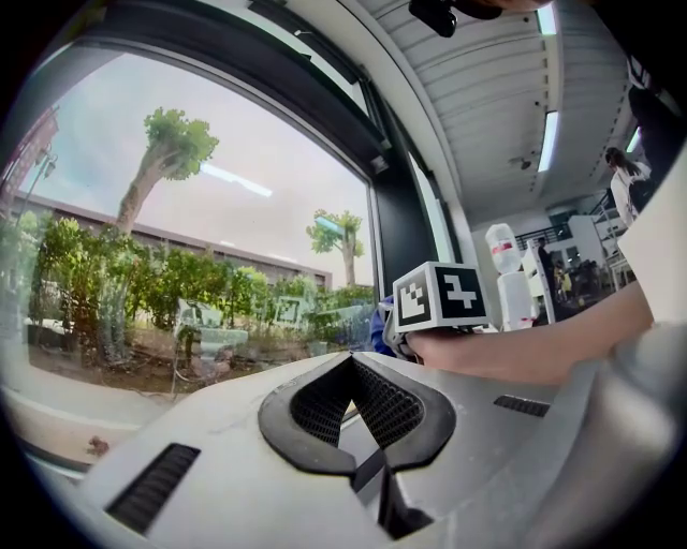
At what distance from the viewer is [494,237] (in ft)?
3.89

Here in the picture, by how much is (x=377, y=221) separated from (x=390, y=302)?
230 millimetres

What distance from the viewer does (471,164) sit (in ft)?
5.70

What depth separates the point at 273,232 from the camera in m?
0.23

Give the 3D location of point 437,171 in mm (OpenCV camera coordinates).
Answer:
(1198, -1359, 1791)

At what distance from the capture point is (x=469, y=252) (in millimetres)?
2046

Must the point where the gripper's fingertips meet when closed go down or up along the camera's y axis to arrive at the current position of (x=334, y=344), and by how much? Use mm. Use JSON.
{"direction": "down", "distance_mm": 77}

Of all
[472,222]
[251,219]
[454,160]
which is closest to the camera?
[251,219]

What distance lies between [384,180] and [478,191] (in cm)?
298.4

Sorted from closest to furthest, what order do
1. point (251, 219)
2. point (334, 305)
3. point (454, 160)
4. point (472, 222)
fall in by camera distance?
point (251, 219)
point (334, 305)
point (454, 160)
point (472, 222)

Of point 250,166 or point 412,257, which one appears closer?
point 250,166

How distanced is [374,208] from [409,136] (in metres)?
1.72

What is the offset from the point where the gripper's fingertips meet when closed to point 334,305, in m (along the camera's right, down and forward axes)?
(-0.032, 0.007, 0.182)

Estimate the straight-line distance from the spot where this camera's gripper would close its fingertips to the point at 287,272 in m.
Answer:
0.17

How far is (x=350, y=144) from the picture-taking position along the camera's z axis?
1.155ft

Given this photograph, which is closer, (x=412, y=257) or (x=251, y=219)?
(x=251, y=219)

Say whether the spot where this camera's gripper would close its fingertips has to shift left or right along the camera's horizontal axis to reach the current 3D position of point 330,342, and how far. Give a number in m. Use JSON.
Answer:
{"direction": "left", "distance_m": 0.039}

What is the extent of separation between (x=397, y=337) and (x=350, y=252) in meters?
0.21

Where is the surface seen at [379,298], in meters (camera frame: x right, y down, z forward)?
(0.075, 0.062, 0.373)

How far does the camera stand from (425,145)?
1.46 m

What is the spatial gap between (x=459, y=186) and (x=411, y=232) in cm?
273.7

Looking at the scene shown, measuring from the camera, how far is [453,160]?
1695mm

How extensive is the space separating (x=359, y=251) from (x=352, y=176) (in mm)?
223

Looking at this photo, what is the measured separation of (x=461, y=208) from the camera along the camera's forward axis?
2.17 m

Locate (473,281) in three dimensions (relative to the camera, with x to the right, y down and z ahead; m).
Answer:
(0.124, 0.009, 0.136)

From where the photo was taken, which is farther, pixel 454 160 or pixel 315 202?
pixel 454 160

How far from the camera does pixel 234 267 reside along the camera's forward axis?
182mm
